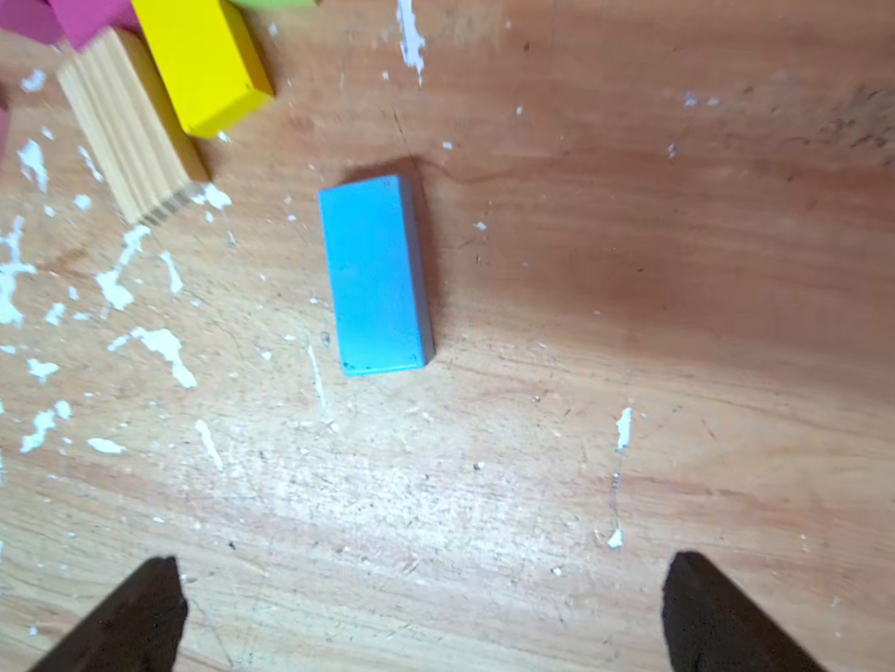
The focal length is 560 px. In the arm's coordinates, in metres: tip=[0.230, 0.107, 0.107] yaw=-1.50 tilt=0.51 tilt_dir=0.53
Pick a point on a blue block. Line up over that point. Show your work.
Blue block: pixel (378, 272)
Spot straight below the gripper: (498, 432)
Gap right in the image ≈ -0.037 m
Gap up in the image ≈ 0.050 m
Image right, in the arm's axes = (cos(yaw), sin(yaw)) = (cos(-1.50), sin(-1.50)) = (0.071, -0.997)
Image up, in the arm's axes = (-sin(yaw), cos(yaw)) = (0.997, 0.071)
Move = gap right × image right + gap up × image up = -0.037 × (0.071, -0.997) + 0.050 × (0.997, 0.071) = (0.047, 0.040) m
New position = tip + move = (0.230, 0.107) + (0.047, 0.040) = (0.277, 0.147) m
Distance to move = √(0.047² + 0.040²) = 0.062 m
Lined up before moving (within 0.02 m)? 0.062 ≥ 0.02, so no
